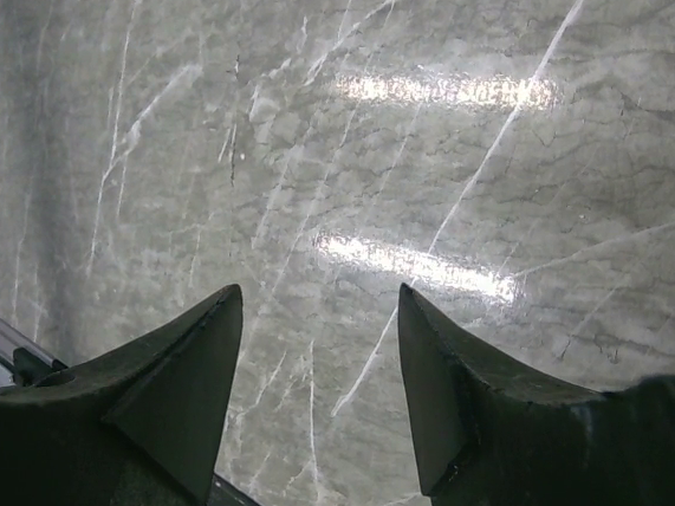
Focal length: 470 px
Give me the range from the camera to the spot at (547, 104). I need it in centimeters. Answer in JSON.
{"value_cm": 19.4}
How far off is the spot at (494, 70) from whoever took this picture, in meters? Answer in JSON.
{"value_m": 0.203}
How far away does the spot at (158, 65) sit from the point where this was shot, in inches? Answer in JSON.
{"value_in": 13.1}
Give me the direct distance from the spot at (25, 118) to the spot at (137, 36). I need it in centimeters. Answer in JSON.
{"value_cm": 21.5}
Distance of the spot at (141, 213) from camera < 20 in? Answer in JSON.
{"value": true}
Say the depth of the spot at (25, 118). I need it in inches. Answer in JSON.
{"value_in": 18.5}
